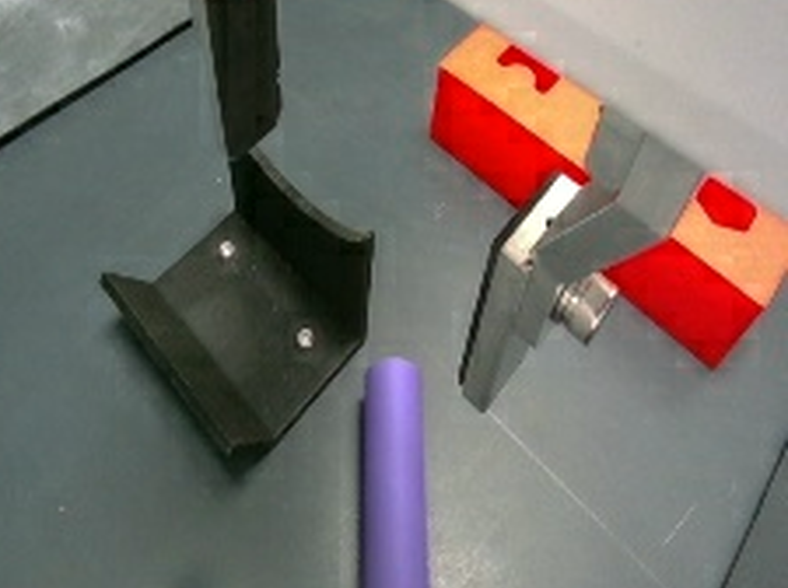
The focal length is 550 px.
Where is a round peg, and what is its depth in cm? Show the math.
Position in the image: (401, 579)
Edge pixels: (358, 572), (429, 572)
Apparent span = 429 - 358 = 71 px
Actual span ≈ 3.3 cm
Depth = focal length · actual span / apparent span = 550 · 3.3 / 71 = 25.6 cm
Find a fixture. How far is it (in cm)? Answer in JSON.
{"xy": [250, 327], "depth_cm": 34.0}
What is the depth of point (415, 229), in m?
0.387
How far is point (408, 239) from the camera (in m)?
0.382
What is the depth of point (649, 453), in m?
0.313
